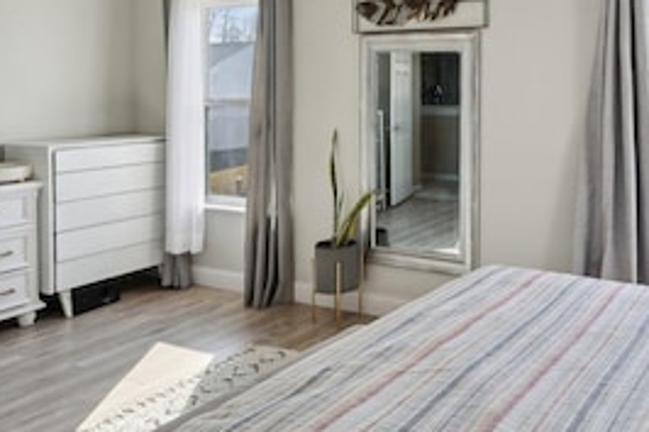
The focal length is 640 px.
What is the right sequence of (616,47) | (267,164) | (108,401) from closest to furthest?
1. (616,47)
2. (108,401)
3. (267,164)

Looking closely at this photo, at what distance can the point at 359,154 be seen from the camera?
414 centimetres

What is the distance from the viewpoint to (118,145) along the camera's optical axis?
4718 mm

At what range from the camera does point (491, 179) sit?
3.59 metres

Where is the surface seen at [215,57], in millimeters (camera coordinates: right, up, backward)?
(-743, 1192, -4946)

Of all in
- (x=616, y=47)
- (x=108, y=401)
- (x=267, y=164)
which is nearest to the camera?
(x=616, y=47)

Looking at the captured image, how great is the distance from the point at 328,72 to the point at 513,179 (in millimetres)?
1443

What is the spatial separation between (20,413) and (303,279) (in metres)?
1.71

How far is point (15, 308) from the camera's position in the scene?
14.6ft

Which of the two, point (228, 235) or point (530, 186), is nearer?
point (530, 186)

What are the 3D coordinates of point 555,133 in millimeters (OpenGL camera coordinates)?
(1255, 438, -3288)

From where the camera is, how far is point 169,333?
4209mm

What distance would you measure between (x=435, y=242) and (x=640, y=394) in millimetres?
2618

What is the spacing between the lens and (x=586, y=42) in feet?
10.1

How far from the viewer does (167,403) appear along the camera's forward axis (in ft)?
10.7

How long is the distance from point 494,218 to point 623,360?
6.91 feet

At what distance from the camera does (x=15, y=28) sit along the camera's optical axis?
4660 mm

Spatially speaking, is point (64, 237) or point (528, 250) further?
point (64, 237)

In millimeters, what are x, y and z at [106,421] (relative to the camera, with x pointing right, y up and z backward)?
(-825, -802, -3187)

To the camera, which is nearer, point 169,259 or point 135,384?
point 135,384

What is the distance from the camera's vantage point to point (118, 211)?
4.82 m

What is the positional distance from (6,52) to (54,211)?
43.5 inches

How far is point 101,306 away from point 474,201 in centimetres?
257
